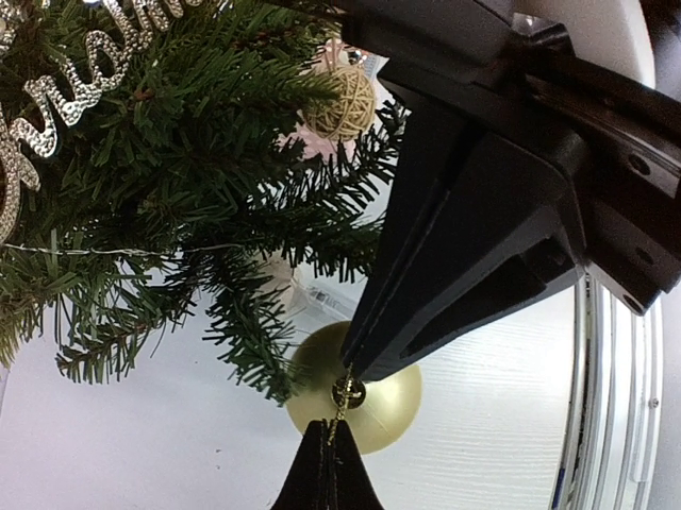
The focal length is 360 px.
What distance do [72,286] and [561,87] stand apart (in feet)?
0.470

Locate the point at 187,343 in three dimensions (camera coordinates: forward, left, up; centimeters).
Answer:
(35.7, 15.2, -10.0)

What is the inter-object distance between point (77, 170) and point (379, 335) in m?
0.095

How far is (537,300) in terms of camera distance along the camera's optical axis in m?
0.104

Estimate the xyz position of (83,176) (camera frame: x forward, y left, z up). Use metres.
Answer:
(0.082, 0.067, 0.020)

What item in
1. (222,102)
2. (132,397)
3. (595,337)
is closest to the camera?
(222,102)

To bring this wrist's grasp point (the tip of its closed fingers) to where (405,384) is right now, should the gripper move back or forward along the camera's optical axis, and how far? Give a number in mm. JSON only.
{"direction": "forward", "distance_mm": 33}

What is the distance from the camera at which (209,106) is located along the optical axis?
92 mm

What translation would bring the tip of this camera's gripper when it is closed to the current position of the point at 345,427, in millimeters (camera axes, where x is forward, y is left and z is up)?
(-7, -4, 7)

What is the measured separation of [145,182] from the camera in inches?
3.71

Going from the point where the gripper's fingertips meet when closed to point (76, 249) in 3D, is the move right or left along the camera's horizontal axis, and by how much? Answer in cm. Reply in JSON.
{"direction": "left", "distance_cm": 7.6}

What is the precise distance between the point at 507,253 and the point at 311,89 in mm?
66

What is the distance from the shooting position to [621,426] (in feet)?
0.837

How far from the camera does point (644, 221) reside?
62 millimetres

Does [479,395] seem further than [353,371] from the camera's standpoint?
Yes

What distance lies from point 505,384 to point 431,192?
29.9 centimetres

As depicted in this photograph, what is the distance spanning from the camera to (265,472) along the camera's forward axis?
0.299m

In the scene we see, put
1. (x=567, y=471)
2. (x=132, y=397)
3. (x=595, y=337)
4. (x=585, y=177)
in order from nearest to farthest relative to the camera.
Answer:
(x=585, y=177) < (x=567, y=471) < (x=595, y=337) < (x=132, y=397)

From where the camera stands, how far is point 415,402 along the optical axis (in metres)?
0.128

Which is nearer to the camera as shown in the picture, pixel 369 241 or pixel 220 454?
pixel 369 241

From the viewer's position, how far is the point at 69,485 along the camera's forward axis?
301 millimetres

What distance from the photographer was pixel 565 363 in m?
0.301

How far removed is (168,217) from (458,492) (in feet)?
1.088

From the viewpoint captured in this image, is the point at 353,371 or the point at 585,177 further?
the point at 353,371

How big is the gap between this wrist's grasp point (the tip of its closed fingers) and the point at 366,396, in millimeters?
29

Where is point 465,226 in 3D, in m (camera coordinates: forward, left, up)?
(0.076, -0.030, 0.005)

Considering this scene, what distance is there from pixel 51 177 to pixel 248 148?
0.190 feet
